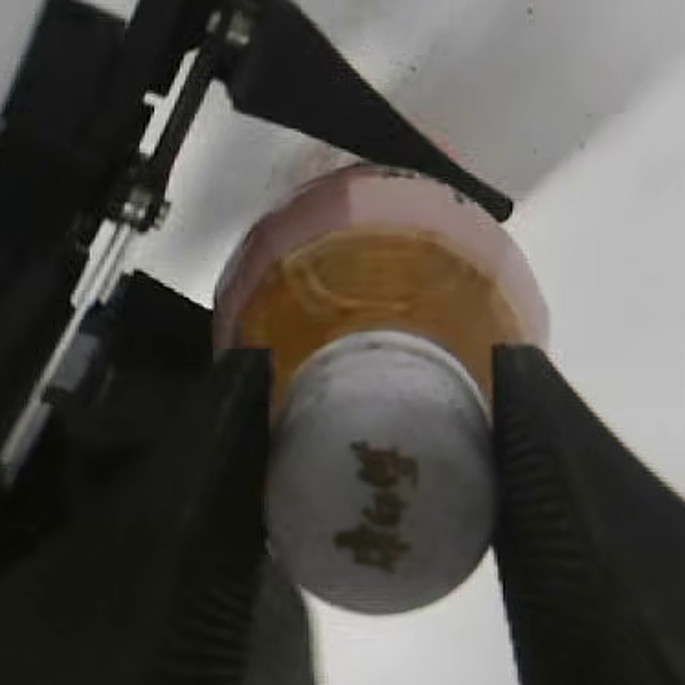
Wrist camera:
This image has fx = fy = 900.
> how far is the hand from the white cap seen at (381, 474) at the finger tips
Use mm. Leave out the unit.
15
